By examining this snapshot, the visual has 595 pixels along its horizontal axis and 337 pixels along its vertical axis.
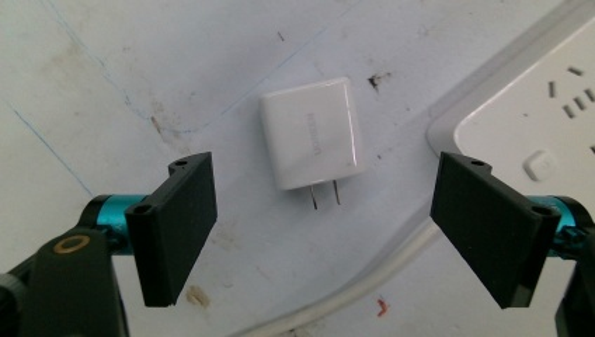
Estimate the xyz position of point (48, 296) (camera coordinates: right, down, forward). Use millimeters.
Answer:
(-42, 22, 51)

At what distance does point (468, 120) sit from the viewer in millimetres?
147

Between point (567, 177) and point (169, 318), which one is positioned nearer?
point (567, 177)

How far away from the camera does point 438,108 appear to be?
0.176 metres

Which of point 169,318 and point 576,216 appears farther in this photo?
point 169,318

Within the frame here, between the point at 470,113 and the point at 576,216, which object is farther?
the point at 470,113

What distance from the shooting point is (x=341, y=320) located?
18.7cm

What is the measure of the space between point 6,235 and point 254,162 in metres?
0.152

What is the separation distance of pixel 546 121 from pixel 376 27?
99 mm

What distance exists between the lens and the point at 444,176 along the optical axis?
10.9cm

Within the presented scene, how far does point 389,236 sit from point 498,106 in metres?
0.090

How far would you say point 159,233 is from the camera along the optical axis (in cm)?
7.1

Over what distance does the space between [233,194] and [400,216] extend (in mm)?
100

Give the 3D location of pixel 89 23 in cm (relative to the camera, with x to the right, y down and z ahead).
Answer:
(-11.5, -8.0, 16.7)

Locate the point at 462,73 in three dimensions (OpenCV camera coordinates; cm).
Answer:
(9.5, -5.5, 17.5)

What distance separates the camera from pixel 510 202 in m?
0.074

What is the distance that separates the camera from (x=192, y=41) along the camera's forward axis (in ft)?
0.556

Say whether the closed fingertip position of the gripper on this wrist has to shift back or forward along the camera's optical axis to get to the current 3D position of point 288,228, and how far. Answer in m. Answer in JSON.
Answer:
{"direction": "forward", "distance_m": 0.067}

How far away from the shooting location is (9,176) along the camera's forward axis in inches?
6.85

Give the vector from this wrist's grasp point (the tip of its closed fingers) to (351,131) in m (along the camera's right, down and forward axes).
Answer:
(0.017, -0.026, 0.036)

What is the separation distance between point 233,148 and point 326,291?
10.2 centimetres

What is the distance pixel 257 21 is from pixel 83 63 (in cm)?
10.0

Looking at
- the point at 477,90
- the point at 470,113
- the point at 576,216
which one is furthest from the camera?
the point at 477,90

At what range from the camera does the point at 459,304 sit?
188 mm

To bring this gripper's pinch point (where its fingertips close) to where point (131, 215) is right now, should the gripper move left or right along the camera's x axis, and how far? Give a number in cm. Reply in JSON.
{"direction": "left", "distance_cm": 4.7}

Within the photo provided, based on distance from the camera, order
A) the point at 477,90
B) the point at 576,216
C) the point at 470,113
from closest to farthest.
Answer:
the point at 576,216
the point at 470,113
the point at 477,90

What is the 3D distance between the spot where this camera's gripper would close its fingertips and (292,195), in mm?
67
